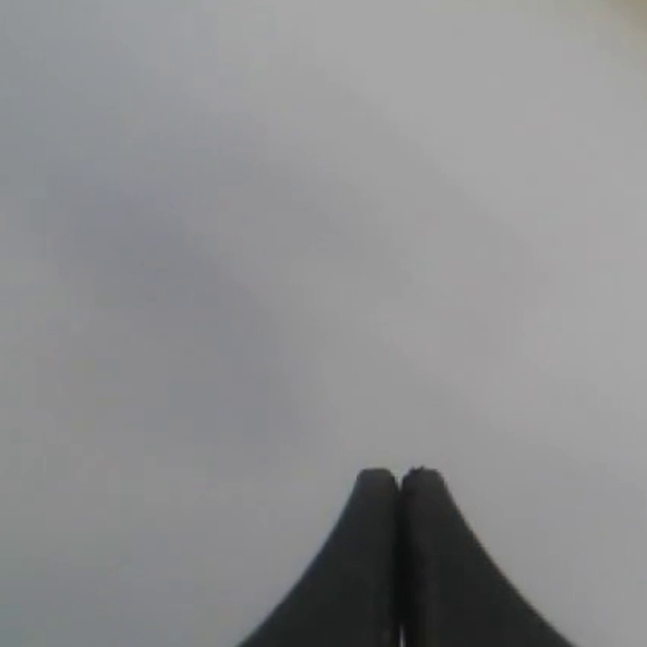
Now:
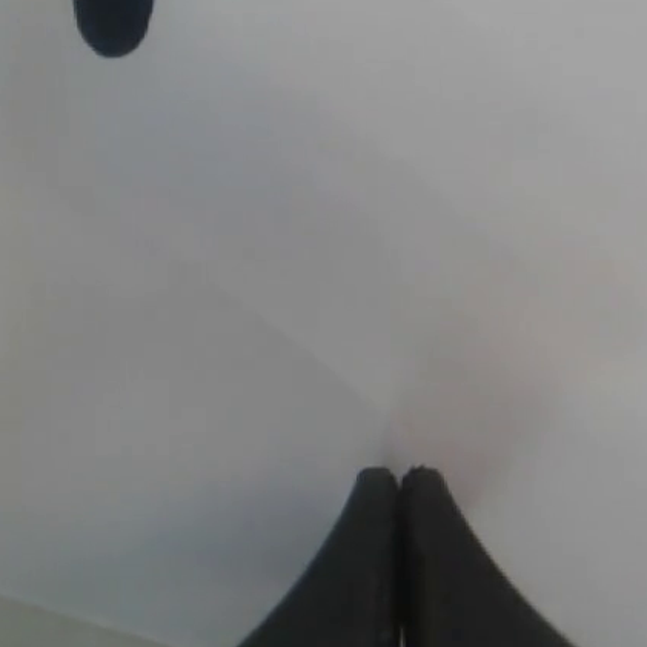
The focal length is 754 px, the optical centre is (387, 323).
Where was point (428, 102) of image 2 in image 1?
[361, 276]
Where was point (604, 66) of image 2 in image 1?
[513, 244]
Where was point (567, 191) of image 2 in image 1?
[481, 352]
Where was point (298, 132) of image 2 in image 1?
[248, 305]
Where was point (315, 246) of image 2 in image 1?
[259, 405]
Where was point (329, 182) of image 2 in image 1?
[273, 347]
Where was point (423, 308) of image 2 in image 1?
[353, 458]
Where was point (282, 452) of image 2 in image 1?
[221, 597]
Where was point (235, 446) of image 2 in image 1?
[179, 592]
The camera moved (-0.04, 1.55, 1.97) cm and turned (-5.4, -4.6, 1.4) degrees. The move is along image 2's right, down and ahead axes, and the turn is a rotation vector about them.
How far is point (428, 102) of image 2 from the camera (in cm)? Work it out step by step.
Same point in image 1: (361, 276)
Lens distortion: small
Corrected for the turn = (361, 276) rotated by (5.4, 4.6, -1.4) degrees = (420, 204)
Shift in y = 204 - 102 = 102 px
Pixels from centre = 204 - 323 = -119 px
Depth = (focal length × move down - pixels from centre × move ahead) / shift = (754 × 1.55 - (-119) × 1.97) / 102 = (1168.7 - (-234.43)) / 102 = 1403.13 / 102 = 13.8 cm
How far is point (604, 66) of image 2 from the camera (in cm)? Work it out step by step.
Same point in image 1: (513, 244)
Lens distortion: small
Corrected for the turn = (513, 244) rotated by (5.4, 4.6, -1.4) degrees = (576, 165)
Shift in y = 165 - 66 = 99 px
Pixels from centre = 165 - 323 = -158 px
Depth = (focal length × move down - pixels from centre × move ahead) / shift = (754 × 1.55 - (-158) × 1.97) / 99 = (1168.7 - (-311.26)) / 99 = 1479.96 / 99 = 14.9 cm
